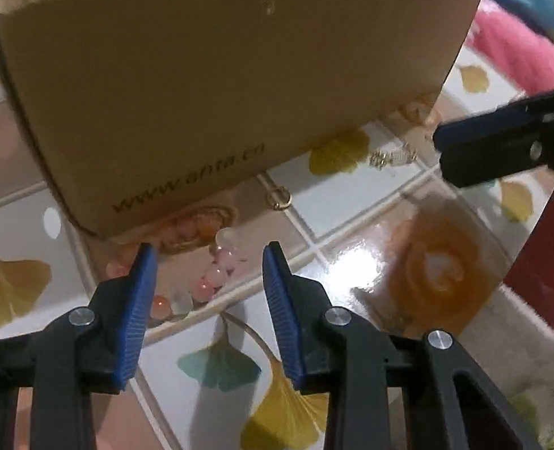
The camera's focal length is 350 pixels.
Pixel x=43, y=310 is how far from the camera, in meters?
Its depth is about 0.124 meters.
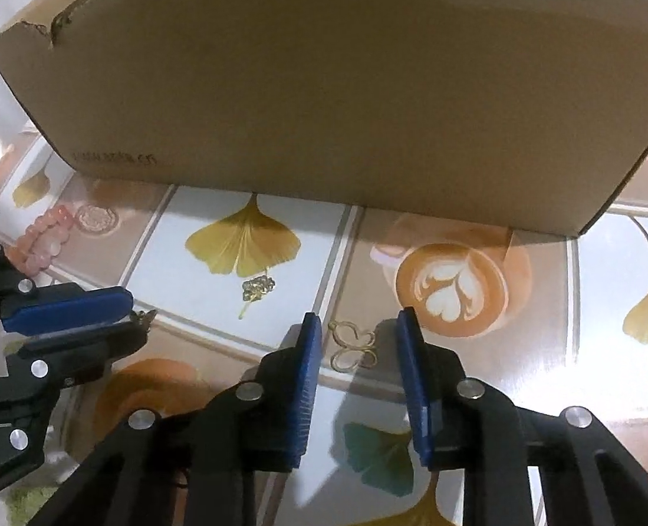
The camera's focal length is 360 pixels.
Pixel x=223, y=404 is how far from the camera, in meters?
Its depth is about 0.077 meters.
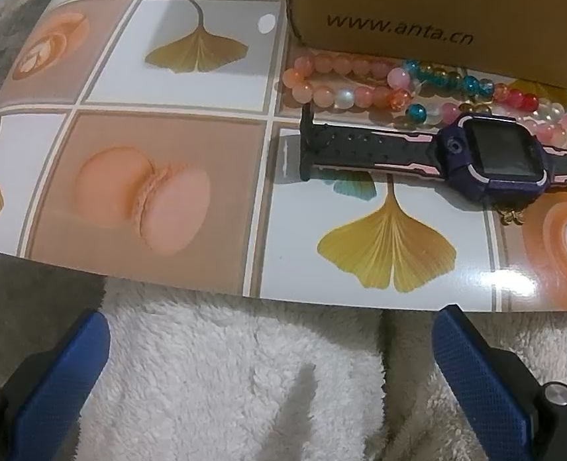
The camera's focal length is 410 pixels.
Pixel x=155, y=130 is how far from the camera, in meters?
Its depth is about 0.170 meters.
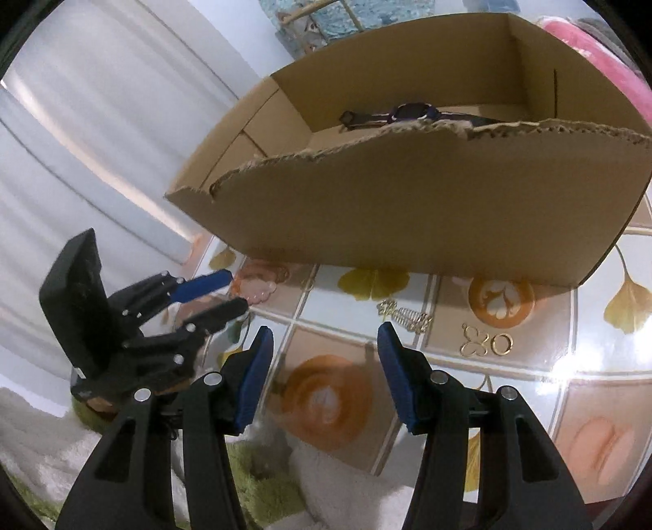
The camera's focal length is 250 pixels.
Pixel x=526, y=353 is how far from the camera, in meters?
Its depth is about 0.101 meters.
